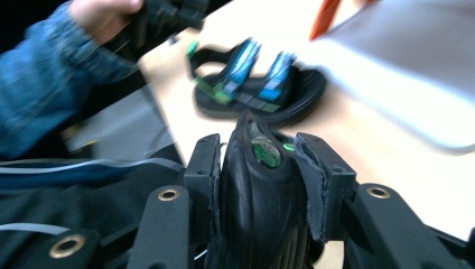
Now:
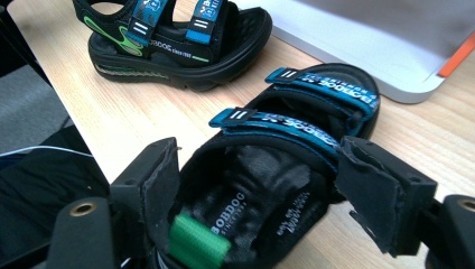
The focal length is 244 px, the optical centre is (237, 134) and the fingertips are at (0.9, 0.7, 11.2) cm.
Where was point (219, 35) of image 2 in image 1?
[283, 93]
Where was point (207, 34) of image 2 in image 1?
[275, 93]
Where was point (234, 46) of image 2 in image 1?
[295, 100]
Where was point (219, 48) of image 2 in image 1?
[283, 102]
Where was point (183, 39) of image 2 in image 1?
[256, 97]
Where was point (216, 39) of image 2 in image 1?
[281, 96]
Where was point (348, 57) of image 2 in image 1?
[399, 109]
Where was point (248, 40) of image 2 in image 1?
[306, 96]
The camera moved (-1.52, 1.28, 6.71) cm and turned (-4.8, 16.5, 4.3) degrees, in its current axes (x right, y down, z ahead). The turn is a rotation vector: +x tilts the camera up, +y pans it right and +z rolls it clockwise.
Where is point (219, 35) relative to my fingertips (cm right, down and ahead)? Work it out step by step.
Match in image 1: (283, 93)
Lens distortion: small
Without the rotation = (283, 93) rotated by (4.8, -16.5, -4.3) degrees = (208, 71)
Shift in y = 71 − 35 = 36 px
Pixels from centre = 71 − 134 = -63 px
Depth = (focal length × move down − pixels from centre × move ahead) ÷ shift = (244 × 1.28 − (-63) × 6.71) ÷ 36 = (312.32 − (-422.73)) ÷ 36 = 735.05 ÷ 36 = 20.4 cm
Right of the camera = (x − centre x) × depth ÷ focal length = (219 − 237) × 20.4 ÷ 244 = -1.5 cm
Down from the camera = (y − centre y) × depth ÷ focal length = (35 − 134) × 20.4 ÷ 244 = -8.3 cm
From the fingertips = (right, down, depth) − fingertips = (-1.5, -8.3, 20.4) − (0.9, 0.7, 11.2) = (-2.4, -9.0, 9.2) cm
Between the fingers? no
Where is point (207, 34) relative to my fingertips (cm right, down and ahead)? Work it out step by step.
Match in image 1: (275, 93)
Lens distortion: small
Without the rotation = (275, 93) rotated by (4.8, -16.5, -4.3) degrees = (200, 71)
Shift in y = 71 − 34 = 37 px
Pixels from centre = 71 − 134 = -63 px
Depth = (focal length × move down − pixels from centre × move ahead) ÷ shift = (244 × 1.28 − (-63) × 6.71) ÷ 37 = (312.32 − (-422.73)) ÷ 37 = 735.05 ÷ 37 = 19.9 cm
Right of the camera = (x − centre x) × depth ÷ focal length = (207 − 237) × 19.9 ÷ 244 = -2.4 cm
Down from the camera = (y − centre y) × depth ÷ focal length = (34 − 134) × 19.9 ÷ 244 = -8.2 cm
From the fingertips = (right, down, depth) − fingertips = (-2.4, -8.2, 19.9) − (0.9, 0.7, 11.2) = (-3.3, -8.9, 8.7) cm
Between the fingers? no
